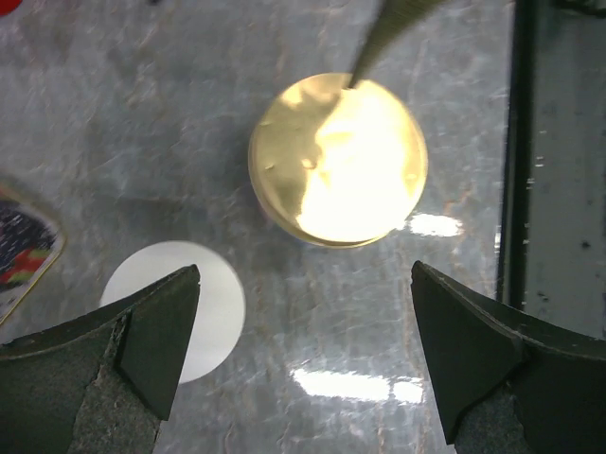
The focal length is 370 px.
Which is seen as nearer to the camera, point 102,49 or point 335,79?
point 335,79

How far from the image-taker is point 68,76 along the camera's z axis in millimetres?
224

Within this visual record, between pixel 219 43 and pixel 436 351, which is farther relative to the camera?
pixel 219 43

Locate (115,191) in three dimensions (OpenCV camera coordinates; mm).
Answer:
(-115, -22, 219)

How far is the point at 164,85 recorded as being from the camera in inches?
9.13

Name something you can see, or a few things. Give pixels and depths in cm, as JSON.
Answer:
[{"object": "black rail", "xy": [519, 142], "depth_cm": 26.9}]

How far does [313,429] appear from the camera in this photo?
218mm

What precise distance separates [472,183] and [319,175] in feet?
0.463

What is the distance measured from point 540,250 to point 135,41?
30.3 centimetres

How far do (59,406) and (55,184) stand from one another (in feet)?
0.619

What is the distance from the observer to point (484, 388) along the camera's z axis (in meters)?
0.087

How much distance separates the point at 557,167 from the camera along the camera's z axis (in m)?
0.267

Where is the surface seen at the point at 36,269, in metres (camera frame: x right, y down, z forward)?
(-0.146, 0.022, 0.196)

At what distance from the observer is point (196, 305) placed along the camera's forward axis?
14.7cm

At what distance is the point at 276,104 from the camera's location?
16.9 centimetres

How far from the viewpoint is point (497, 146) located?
26.3 centimetres

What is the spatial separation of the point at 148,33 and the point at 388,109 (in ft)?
0.549

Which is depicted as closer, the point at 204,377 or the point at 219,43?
the point at 204,377
